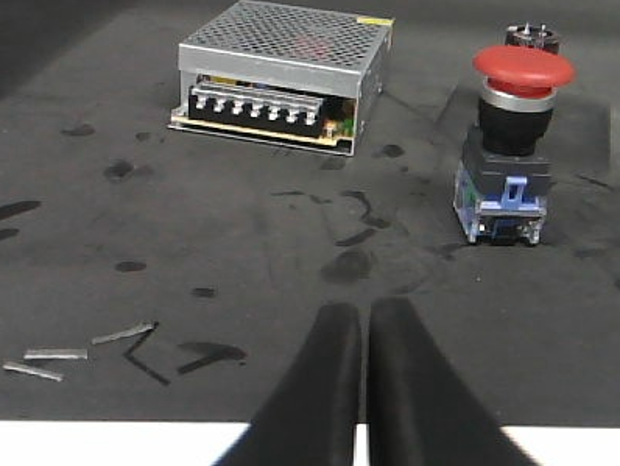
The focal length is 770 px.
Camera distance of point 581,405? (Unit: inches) 9.4 in.
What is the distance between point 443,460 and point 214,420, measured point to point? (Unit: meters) 0.160 m.
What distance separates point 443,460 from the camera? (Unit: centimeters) 7.7 cm.
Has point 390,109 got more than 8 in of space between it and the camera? Yep.
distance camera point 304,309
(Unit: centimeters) 27.4 cm.
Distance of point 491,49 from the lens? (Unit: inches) 11.8 in.
